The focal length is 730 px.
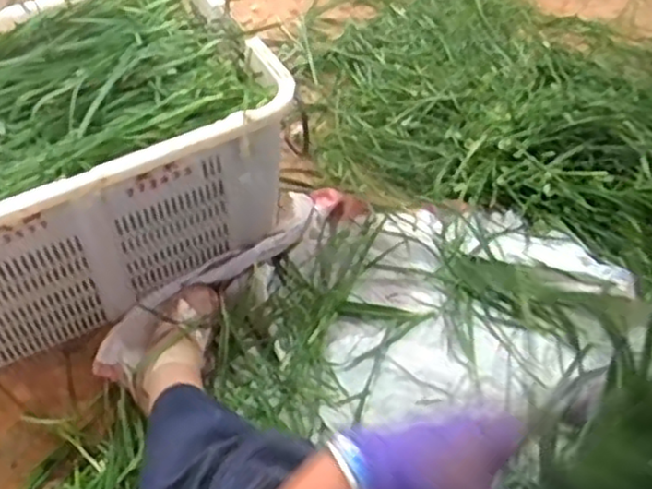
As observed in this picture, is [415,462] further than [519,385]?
No

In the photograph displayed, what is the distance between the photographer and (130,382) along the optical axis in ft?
3.522

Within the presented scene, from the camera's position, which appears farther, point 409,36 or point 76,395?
point 409,36

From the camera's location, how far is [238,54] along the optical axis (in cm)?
118.3

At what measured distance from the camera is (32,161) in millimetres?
948

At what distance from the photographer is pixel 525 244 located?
4.151ft

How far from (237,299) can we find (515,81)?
755 millimetres

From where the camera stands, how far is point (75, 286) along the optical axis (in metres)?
1.068

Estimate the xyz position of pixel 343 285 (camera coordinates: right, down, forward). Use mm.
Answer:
(28, 69, 1242)

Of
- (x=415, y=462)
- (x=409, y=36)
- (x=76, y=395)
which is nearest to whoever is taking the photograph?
(x=415, y=462)

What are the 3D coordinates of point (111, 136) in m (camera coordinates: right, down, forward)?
(-0.297, -0.150, 0.978)

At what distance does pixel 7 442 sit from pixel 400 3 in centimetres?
140.3

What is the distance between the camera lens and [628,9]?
183.4 centimetres

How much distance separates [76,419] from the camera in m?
1.077

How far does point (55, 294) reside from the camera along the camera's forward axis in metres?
1.064

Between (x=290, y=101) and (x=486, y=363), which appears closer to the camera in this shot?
(x=290, y=101)

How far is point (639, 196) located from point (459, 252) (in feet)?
1.048

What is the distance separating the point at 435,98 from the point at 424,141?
0.345ft

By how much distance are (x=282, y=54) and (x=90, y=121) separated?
796 mm

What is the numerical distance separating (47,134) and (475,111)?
2.788 feet

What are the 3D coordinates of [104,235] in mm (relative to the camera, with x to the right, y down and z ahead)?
(-319, -12, 1025)

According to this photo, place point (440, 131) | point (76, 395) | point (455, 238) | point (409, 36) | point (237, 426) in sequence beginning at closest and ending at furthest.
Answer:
point (237, 426)
point (76, 395)
point (455, 238)
point (440, 131)
point (409, 36)

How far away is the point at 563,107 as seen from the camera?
1329 mm
